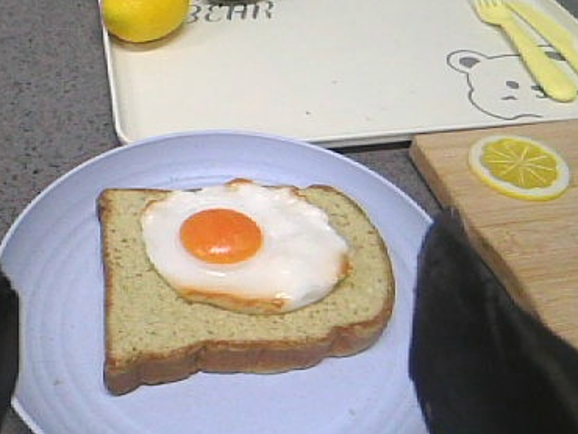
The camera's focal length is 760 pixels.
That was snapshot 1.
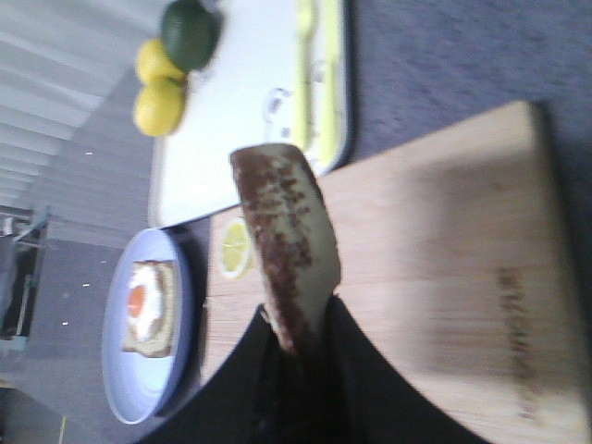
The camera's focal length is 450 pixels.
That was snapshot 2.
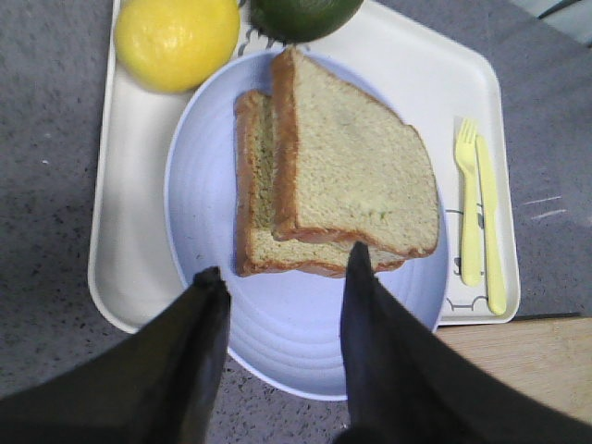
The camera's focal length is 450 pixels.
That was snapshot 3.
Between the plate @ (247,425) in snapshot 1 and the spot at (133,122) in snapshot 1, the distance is 23 cm.
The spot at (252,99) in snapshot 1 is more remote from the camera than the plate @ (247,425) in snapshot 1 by 18 cm.
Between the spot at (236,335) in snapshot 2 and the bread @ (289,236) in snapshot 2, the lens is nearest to the bread @ (289,236) in snapshot 2.
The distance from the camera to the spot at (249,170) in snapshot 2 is 10 cm.
